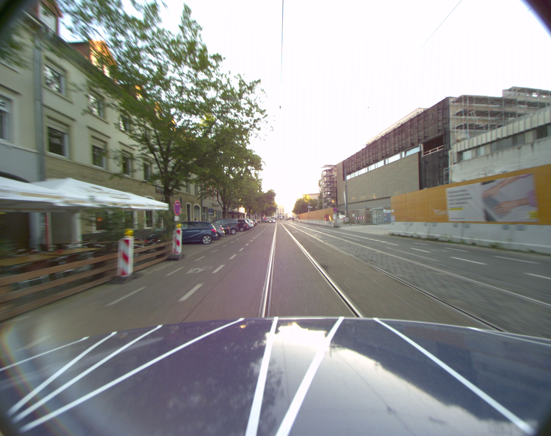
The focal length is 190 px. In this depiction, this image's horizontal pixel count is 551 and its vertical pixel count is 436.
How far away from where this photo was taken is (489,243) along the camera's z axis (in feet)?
26.8

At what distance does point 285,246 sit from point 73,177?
11.9 m

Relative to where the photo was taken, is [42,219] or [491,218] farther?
[42,219]

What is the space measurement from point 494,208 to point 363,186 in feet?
154

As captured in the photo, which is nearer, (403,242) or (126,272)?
(126,272)

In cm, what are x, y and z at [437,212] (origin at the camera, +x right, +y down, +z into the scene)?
(902, -40, 1084)

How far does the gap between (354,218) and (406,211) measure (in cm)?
2125

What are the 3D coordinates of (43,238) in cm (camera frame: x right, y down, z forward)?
(-1050, 85, 870)

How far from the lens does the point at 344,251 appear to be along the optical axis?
29.7ft

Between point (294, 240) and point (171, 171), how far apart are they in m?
8.85

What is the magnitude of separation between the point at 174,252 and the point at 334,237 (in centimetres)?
1120

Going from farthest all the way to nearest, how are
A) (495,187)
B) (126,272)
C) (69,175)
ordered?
(69,175) → (495,187) → (126,272)

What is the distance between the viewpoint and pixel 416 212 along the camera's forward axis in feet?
41.2

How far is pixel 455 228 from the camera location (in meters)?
9.81

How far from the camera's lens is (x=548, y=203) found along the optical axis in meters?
6.37

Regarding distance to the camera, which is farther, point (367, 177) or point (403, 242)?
point (367, 177)

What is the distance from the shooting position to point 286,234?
18215 millimetres

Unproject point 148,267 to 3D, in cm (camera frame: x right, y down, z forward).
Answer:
(-443, 164, 671)

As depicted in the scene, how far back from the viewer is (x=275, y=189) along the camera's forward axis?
43885mm

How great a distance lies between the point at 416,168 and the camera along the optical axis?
1400 inches

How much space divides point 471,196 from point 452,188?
105cm

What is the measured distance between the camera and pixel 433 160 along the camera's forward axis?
108 feet

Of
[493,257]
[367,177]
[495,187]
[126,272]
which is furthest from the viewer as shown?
[367,177]
